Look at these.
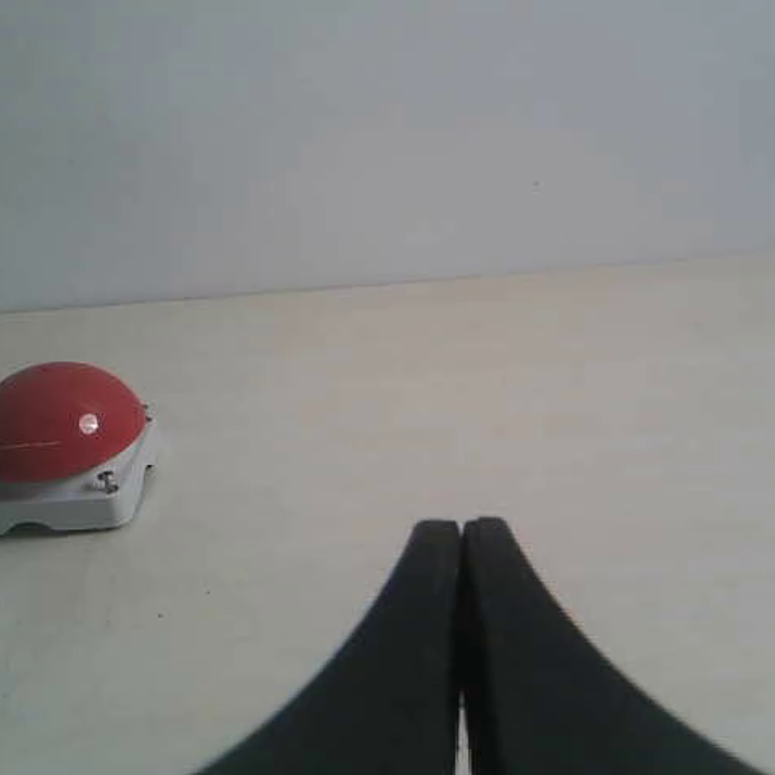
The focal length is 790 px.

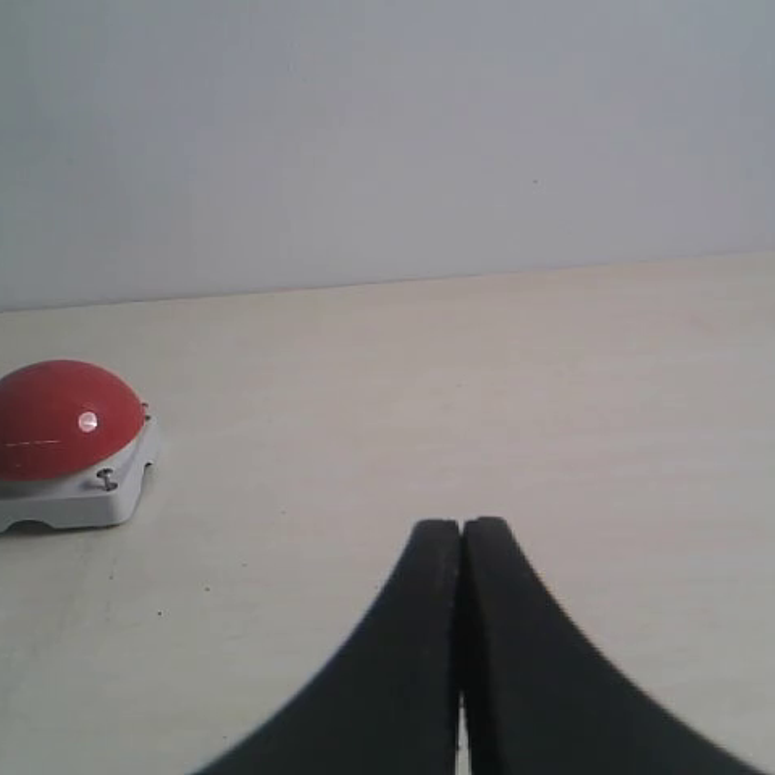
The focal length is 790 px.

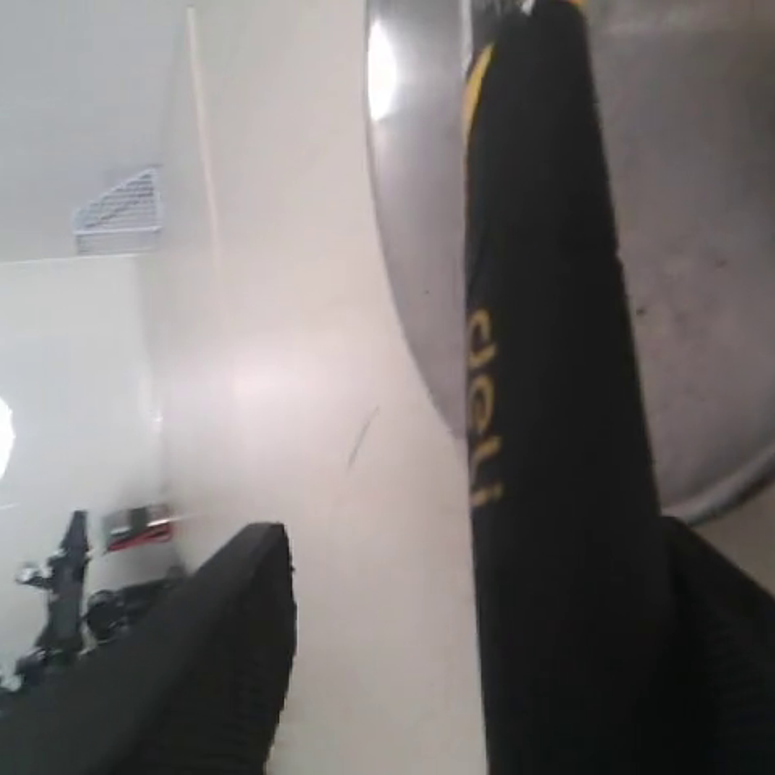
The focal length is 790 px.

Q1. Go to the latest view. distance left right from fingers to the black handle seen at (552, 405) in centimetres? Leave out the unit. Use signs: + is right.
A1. +0.9

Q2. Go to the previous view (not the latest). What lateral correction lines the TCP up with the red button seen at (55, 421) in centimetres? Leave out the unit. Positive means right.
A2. -20.5

